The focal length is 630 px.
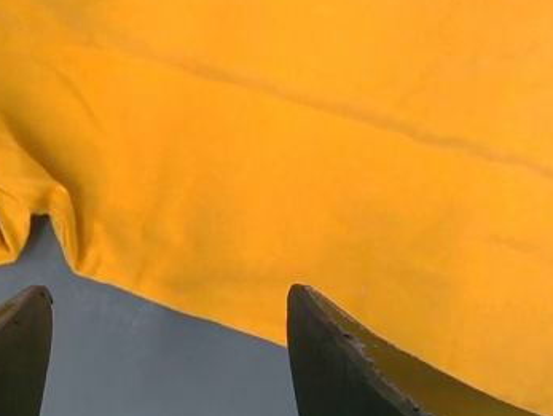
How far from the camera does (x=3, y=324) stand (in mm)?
107

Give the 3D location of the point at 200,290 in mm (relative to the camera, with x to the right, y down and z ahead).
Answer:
(-34, 37, 275)

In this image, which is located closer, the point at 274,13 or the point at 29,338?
the point at 29,338

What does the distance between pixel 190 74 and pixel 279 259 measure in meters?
0.092

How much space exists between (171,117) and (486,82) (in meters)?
0.139

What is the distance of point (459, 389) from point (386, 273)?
18.8 centimetres

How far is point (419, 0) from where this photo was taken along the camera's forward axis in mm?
289

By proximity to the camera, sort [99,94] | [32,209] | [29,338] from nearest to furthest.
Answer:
[29,338]
[32,209]
[99,94]

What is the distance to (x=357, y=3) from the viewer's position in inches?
11.32

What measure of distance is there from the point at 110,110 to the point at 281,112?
77mm

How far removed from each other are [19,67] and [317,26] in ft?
0.451

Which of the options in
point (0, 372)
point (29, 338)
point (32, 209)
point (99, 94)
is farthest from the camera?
point (99, 94)

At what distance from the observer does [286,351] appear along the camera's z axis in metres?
0.277

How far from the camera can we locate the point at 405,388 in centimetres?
9.0

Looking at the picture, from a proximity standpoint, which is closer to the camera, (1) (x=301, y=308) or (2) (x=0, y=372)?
(2) (x=0, y=372)

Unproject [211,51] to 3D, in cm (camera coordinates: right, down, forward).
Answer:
(-3.0, -7.1, 28.2)

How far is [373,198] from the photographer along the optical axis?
28.1 centimetres

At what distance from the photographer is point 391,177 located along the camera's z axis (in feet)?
0.924

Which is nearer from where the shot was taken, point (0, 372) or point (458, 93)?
point (0, 372)

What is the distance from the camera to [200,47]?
0.282 metres

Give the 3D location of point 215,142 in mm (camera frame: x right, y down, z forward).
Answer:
(-28, -29, 280)

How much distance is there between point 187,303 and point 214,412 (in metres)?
0.049

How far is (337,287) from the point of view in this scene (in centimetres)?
27.7
